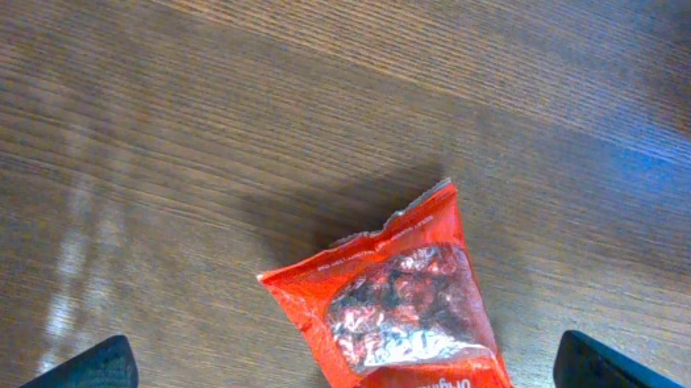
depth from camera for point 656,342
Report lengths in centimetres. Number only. 26.3
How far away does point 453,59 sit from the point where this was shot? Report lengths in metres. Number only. 0.233
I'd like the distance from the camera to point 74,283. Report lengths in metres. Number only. 0.236
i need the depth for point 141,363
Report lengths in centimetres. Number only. 24.4
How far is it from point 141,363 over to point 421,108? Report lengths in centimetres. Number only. 21.6
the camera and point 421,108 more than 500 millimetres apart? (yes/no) No.
